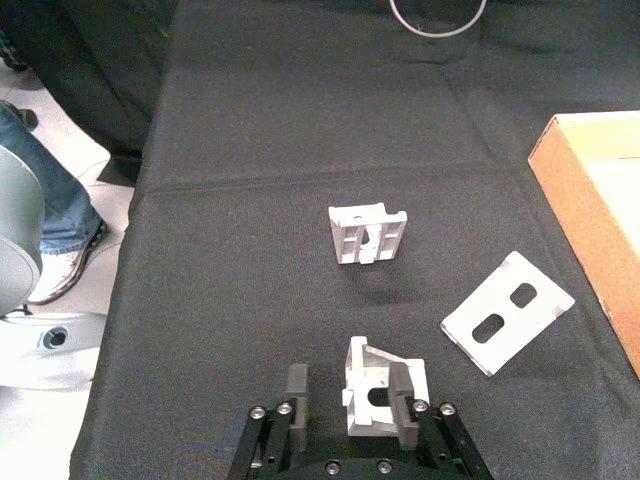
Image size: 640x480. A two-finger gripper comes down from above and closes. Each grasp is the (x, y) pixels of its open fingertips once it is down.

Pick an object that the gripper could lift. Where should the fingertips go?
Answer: [[316, 255], [412, 246]]

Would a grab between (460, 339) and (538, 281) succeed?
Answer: Yes

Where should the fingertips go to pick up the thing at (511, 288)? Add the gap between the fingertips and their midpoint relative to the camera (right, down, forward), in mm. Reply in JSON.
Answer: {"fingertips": [[464, 273], [548, 355]], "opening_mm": 57, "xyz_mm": [98, 38, 208]}

